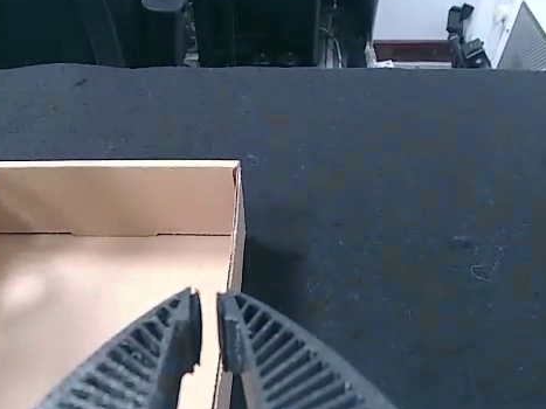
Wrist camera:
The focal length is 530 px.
Comparing how far the spot at pixel column 255, row 339 and the spot at pixel column 361, row 212 are from the camera, the farther is the spot at pixel column 361, row 212.
The nearer to the camera, of the spot at pixel column 471, row 395 and the spot at pixel column 440, row 289, is the spot at pixel column 471, row 395.
The distance from the spot at pixel column 255, row 339 to the spot at pixel column 440, row 289 is 0.173 m.
From the camera's viewpoint, the farther of the spot at pixel column 450, row 393 and the spot at pixel column 347, row 33 is the spot at pixel column 347, row 33.
The Euclidean distance from the spot at pixel column 471, row 395 to the spot at pixel column 379, row 178 measures 0.133 m.
Relative to the camera, the spot at pixel column 379, row 178 sits at a depth of 0.316 m.
Straight-line distance, the spot at pixel column 347, row 33 to the spot at pixel column 361, row 212: 1.515 m.
